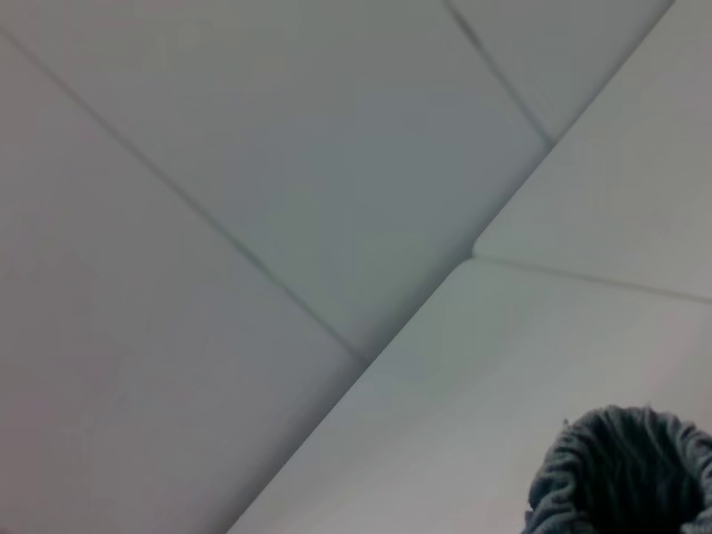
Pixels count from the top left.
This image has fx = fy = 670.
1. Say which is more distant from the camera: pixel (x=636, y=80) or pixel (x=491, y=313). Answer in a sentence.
Pixel (x=636, y=80) is deeper.
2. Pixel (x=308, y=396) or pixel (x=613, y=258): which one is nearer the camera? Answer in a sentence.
Pretty sure it's pixel (x=613, y=258).
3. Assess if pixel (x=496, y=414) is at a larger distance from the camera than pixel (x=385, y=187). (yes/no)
No
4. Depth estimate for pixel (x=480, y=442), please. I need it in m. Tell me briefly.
Roughly 0.604 m from the viewpoint.
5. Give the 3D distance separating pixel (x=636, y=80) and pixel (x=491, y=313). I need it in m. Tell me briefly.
Looks like 0.372 m.
